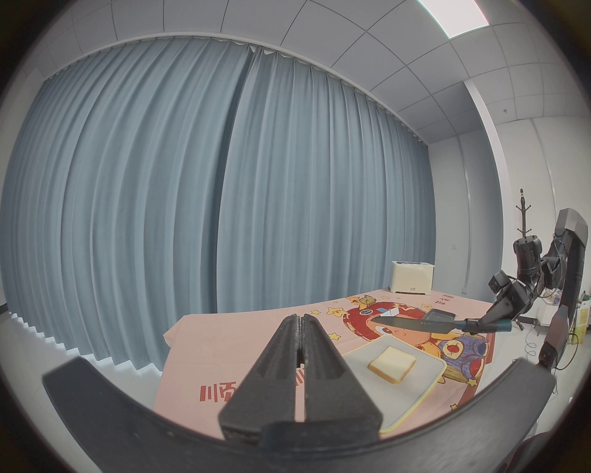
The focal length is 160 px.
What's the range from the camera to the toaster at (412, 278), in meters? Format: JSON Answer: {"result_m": 0.714}
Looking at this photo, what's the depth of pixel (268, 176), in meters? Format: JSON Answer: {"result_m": 1.085}
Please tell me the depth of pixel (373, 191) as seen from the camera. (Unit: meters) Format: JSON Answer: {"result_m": 1.528}
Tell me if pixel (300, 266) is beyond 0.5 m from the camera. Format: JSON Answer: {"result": true}
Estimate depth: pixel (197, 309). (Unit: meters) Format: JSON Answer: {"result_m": 0.836}
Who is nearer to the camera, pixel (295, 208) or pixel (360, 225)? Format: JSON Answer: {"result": "pixel (295, 208)"}
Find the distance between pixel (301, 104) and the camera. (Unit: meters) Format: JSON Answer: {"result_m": 1.181}
